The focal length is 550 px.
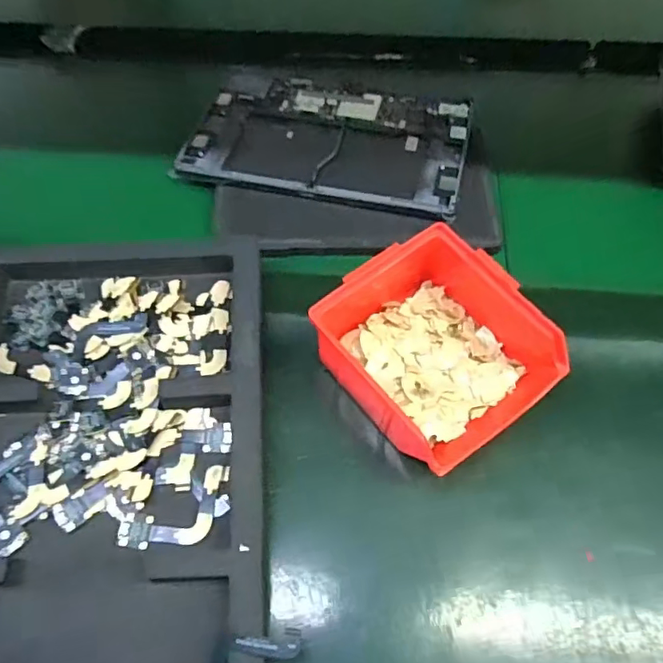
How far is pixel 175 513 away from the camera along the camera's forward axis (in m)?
0.343

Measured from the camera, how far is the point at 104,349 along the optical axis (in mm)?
397

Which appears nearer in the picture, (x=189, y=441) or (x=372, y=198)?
(x=189, y=441)

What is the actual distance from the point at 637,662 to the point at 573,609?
4.2cm

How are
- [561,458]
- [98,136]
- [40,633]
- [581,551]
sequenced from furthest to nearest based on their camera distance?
1. [98,136]
2. [561,458]
3. [581,551]
4. [40,633]

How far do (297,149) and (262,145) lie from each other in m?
0.034

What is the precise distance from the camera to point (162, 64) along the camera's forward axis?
65.5 centimetres

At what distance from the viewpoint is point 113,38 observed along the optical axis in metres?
0.634

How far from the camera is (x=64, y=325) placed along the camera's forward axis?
408mm

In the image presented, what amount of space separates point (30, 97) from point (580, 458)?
0.658 m

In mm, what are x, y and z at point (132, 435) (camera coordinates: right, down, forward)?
(-136, 71, 365)

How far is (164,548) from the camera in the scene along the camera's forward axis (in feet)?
1.088

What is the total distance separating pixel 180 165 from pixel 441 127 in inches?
9.79

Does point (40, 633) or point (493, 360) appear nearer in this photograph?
point (40, 633)

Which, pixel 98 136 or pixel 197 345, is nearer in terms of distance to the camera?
pixel 197 345

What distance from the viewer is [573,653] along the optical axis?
322 millimetres

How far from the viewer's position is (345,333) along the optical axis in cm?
39.9

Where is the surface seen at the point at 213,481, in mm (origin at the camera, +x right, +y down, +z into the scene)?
(-79, 100, 356)

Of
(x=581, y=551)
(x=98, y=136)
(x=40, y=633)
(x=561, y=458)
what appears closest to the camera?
(x=40, y=633)

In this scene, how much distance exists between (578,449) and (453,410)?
0.104 meters

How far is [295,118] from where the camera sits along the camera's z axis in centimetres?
55.3

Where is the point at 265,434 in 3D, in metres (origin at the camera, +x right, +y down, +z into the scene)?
(-0.047, 0.074, 0.385)

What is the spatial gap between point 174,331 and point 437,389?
0.198m
